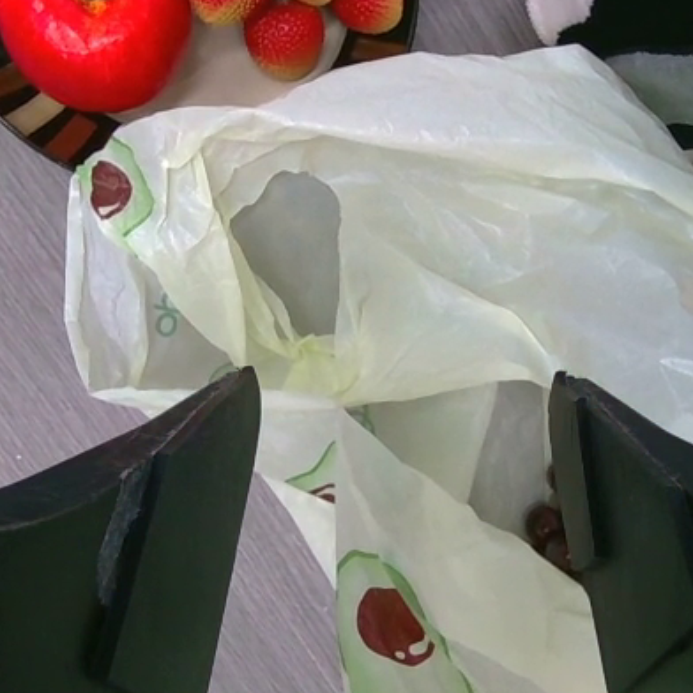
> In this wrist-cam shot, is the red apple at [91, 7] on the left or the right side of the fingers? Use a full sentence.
For alignment with the red apple at [91, 7], the direction of travel is left.
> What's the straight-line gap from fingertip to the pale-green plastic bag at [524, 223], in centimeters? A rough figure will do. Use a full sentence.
The separation between the fingertips and the pale-green plastic bag at [524, 223] measures 14 cm.
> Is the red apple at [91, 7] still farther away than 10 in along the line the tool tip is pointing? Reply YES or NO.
NO
